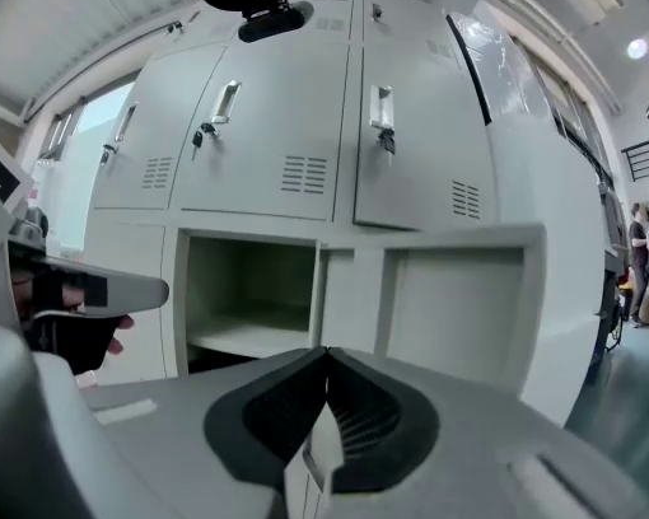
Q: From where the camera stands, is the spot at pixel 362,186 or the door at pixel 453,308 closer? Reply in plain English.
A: In the comparison between the spot at pixel 362,186 and the door at pixel 453,308, the closer to the camera is the door at pixel 453,308.
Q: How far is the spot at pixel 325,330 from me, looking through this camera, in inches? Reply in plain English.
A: From the lens, the spot at pixel 325,330 is about 10.8 in away.
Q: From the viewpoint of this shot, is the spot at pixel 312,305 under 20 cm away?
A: No.
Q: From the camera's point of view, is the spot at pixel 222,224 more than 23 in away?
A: No.
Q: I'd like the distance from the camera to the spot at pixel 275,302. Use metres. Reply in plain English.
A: Looking through the camera, the spot at pixel 275,302 is about 0.681 m away.
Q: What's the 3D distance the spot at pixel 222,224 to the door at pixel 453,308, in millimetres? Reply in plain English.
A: Straight-line distance, the spot at pixel 222,224 to the door at pixel 453,308: 309 mm.
